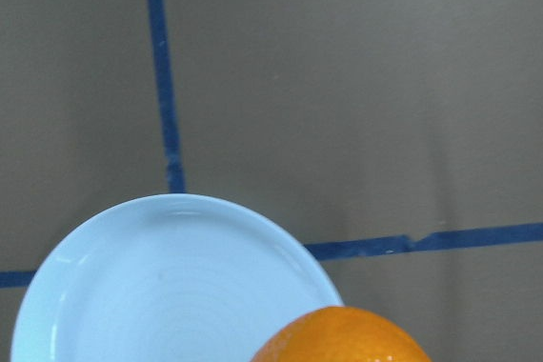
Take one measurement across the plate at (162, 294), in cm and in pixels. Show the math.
Real span ~ 17.7 cm
Edges: (26, 293), (337, 293)
Apparent span = 337 - 26 = 311 px
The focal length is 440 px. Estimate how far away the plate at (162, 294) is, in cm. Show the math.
Depth = focal length * real span / apparent span = 440 * 17.7 / 311 = 25.0 cm
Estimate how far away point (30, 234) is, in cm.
26.8
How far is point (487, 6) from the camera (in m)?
0.249
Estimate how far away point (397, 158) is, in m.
0.249
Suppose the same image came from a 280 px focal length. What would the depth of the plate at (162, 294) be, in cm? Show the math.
Depth = focal length * real span / apparent span = 280 * 17.7 / 311 = 15.9 cm
